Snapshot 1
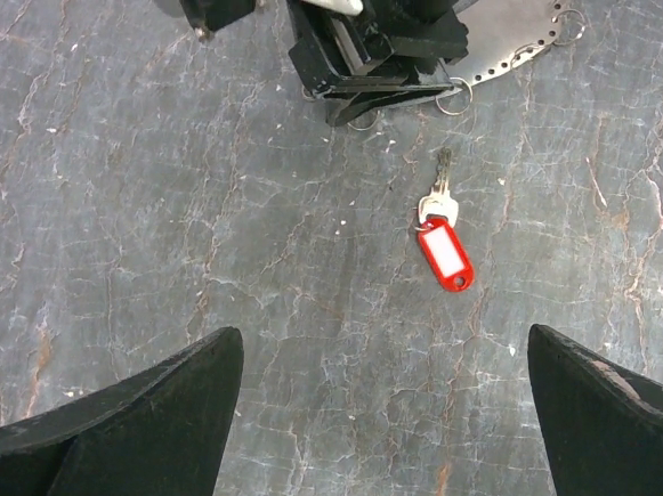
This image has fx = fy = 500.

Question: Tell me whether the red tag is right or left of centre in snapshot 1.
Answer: Right

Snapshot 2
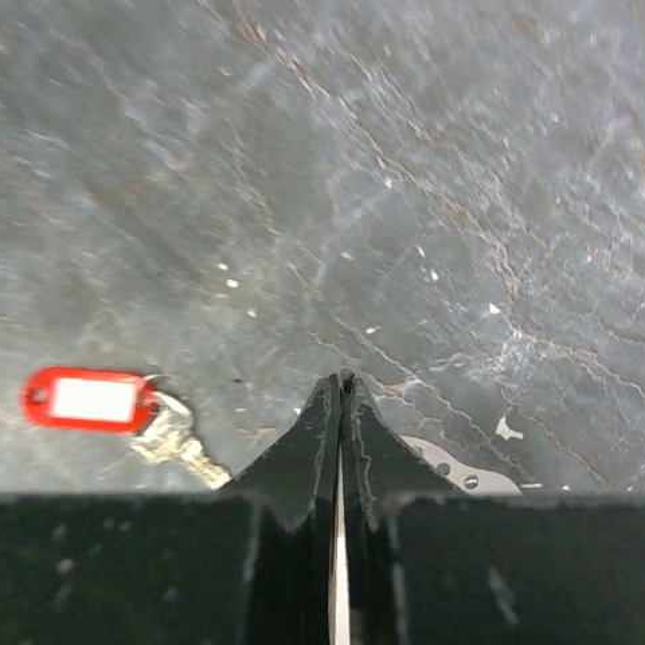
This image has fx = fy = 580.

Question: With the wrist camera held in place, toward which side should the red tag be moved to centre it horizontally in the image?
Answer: Right

